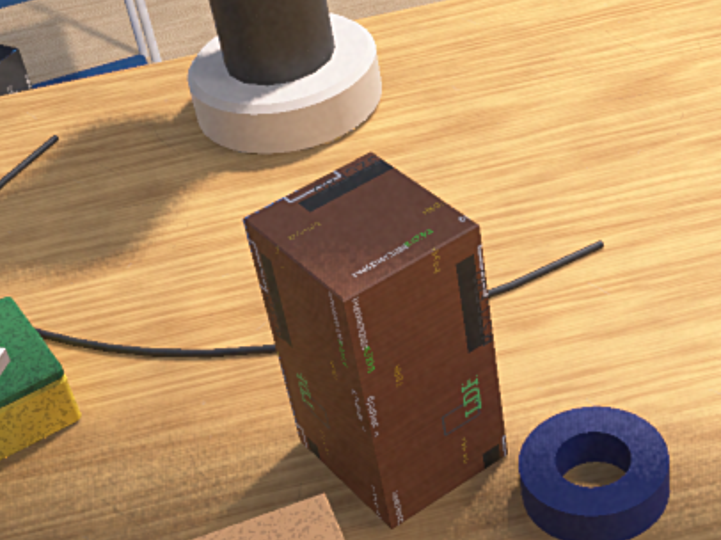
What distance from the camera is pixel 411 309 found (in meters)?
0.548

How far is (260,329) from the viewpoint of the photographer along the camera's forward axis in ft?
2.368

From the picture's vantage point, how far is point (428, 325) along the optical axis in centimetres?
55.8

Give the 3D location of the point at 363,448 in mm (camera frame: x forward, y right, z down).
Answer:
(584, 1, 73)

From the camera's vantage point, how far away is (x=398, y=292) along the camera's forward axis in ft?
1.770

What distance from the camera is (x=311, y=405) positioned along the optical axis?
61.5 centimetres

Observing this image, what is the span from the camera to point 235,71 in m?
0.845

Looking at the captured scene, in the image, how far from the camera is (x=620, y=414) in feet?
2.000

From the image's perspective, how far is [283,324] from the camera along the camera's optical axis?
0.595 m

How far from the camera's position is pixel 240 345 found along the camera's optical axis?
0.714 m
